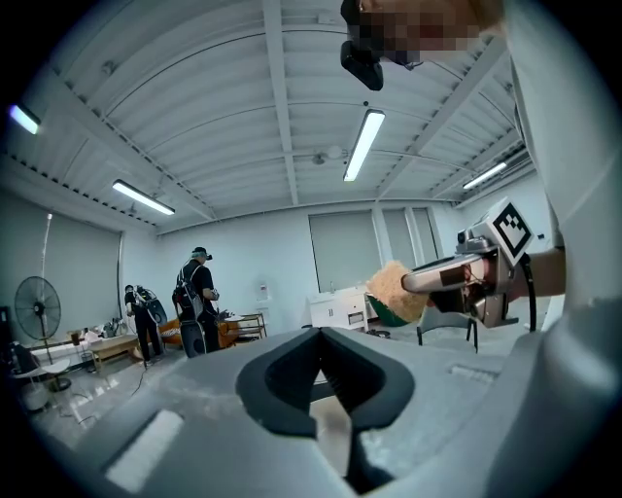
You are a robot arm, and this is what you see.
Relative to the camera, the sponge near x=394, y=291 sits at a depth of 0.6 feet.
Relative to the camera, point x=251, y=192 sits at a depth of 8.2 feet.
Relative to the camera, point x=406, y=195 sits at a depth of 10.0 feet.
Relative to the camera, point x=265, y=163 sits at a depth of 6.2 feet.
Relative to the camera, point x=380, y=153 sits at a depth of 5.4 feet.
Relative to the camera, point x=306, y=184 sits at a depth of 8.4 feet.
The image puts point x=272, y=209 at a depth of 9.5 feet.
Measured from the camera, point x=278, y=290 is 9.4 feet away.
